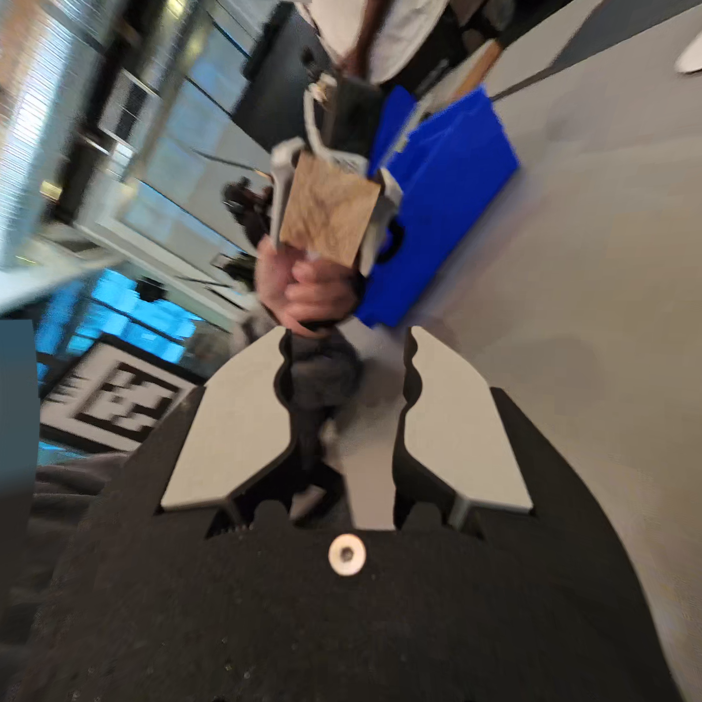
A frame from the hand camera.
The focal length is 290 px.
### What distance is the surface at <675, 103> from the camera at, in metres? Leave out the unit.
0.243

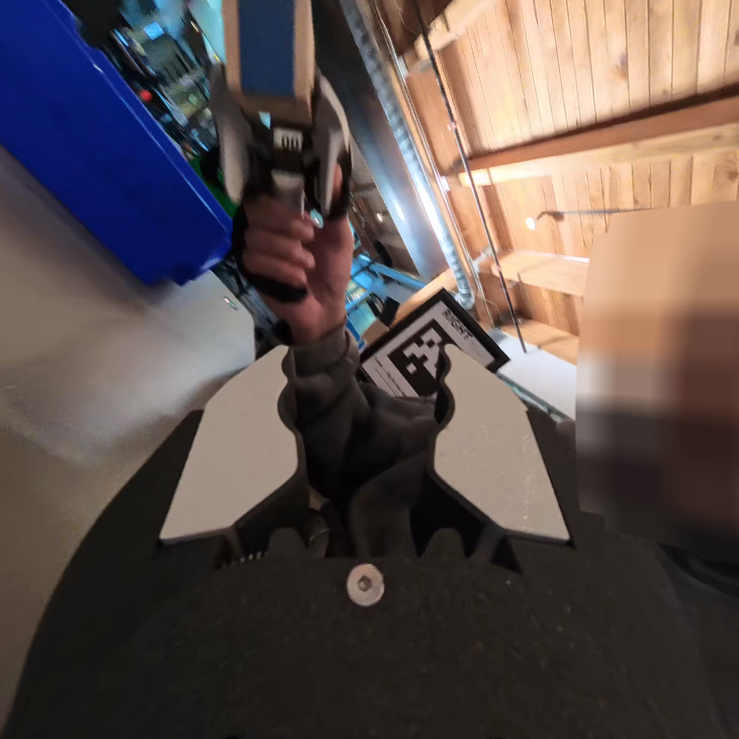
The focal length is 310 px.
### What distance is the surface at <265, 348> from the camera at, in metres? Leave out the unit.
3.191

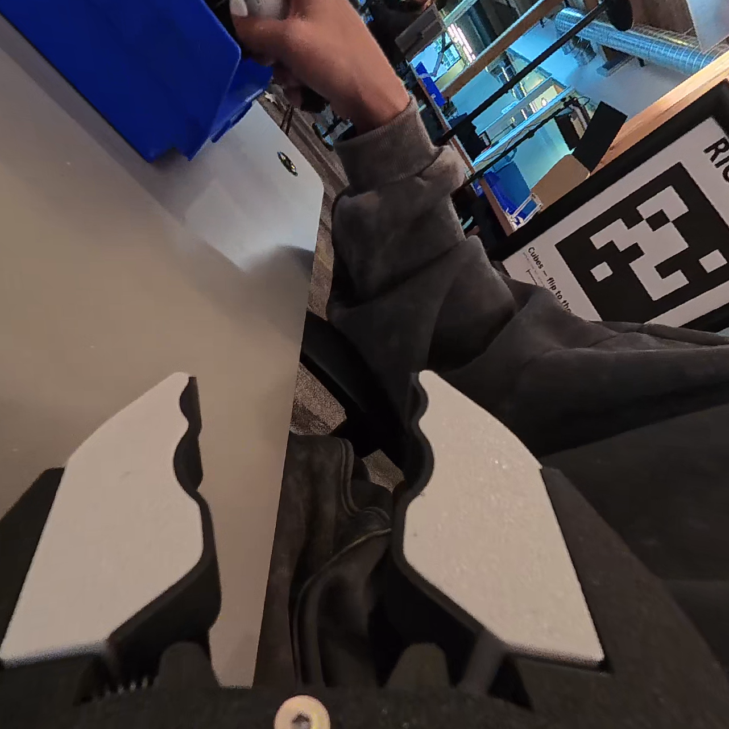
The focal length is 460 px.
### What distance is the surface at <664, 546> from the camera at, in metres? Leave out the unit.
0.284

